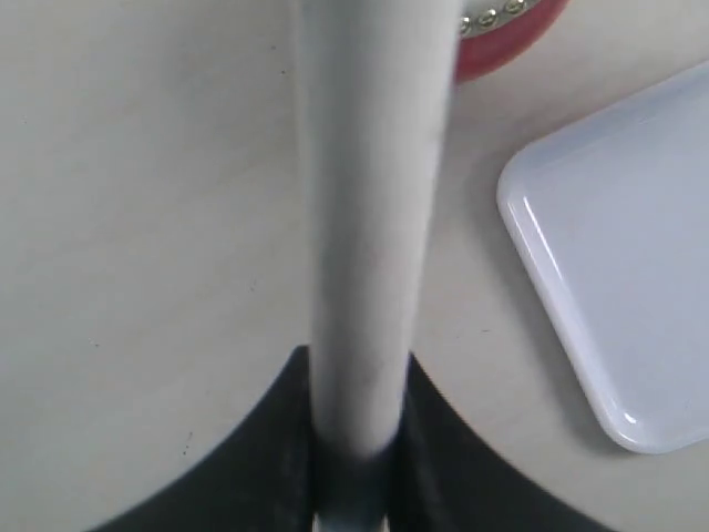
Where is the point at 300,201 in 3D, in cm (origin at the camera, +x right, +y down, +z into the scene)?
(-3.4, -2.6, 35.4)

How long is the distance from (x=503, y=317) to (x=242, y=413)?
185mm

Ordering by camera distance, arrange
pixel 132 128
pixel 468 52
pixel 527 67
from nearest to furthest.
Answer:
1. pixel 468 52
2. pixel 527 67
3. pixel 132 128

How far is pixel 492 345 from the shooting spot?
0.34 metres

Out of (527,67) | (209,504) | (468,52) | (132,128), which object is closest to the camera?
(209,504)

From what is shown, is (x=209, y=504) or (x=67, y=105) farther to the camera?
(x=67, y=105)

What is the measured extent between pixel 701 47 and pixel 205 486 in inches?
13.99

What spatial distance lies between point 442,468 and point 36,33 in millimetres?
414

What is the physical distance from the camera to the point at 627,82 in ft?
1.05

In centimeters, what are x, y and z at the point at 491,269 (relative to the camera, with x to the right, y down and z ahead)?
(8.6, 1.8, 33.8)

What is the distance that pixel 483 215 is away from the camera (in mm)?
336

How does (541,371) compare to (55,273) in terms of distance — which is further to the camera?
(55,273)

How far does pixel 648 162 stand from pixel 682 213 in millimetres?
35

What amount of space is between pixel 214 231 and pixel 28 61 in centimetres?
17.4

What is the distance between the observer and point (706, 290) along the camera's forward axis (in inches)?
12.57

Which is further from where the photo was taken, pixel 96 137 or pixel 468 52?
pixel 96 137

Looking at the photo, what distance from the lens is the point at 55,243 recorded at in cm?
38.3

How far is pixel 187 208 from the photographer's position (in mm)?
366

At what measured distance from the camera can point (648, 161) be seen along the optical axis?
1.046ft

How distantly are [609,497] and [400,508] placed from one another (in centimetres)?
31.4

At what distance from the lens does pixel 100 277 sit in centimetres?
37.9

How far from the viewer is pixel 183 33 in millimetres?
358

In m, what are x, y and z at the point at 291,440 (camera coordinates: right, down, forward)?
(-0.009, 0.029, 0.079)
